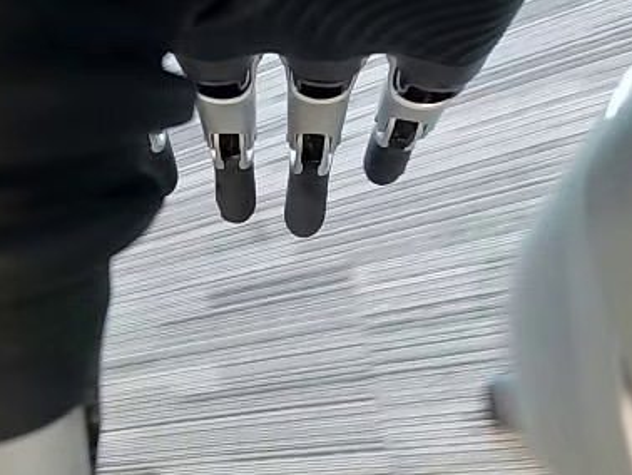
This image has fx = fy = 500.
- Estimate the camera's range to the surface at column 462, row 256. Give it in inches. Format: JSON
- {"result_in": 21.7}
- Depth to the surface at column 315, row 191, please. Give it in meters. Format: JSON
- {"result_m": 0.170}
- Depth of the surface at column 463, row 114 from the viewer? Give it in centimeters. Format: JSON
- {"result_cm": 57.7}
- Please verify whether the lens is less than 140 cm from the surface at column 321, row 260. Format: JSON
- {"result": true}
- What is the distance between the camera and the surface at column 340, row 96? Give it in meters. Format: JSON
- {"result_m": 0.132}
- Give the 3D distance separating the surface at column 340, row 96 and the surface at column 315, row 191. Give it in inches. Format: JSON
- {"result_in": 1.7}
